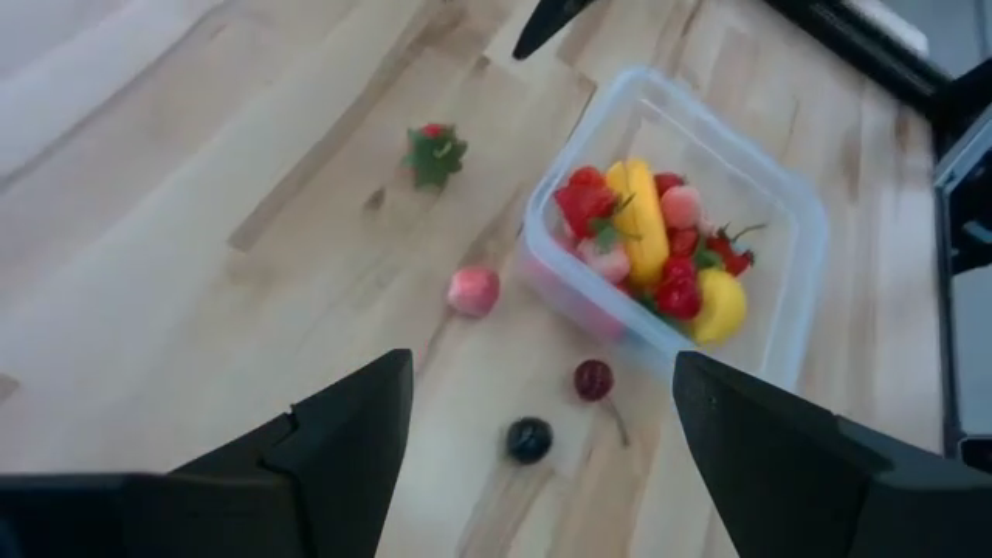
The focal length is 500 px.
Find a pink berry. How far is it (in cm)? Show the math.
Pixel: (473, 292)
Endpoints: (466, 314), (482, 267)
Span in the image = sqrt((482 - 466)^2 + (314 - 267)^2) = 50 px
True span: about 2.7 cm
Depth = focal length * true span / span in the image = 500 * 2.7 / 50 = 27.0 cm
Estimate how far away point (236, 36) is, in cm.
30.2
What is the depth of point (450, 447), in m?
0.255
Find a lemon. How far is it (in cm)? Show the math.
Pixel: (718, 323)
Endpoints: (714, 341), (726, 272)
Span in the image = sqrt((726 - 714)^2 + (341 - 272)^2) = 70 px
True span: about 4.4 cm
Depth = focal length * true span / span in the image = 500 * 4.4 / 70 = 31.4 cm
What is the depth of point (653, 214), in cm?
30.7
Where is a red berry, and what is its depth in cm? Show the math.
Pixel: (594, 374)
Endpoints: (593, 360), (593, 400)
Span in the image = 400 - 360 = 40 px
True span: about 2.2 cm
Depth = focal length * true span / span in the image = 500 * 2.2 / 40 = 27.5 cm
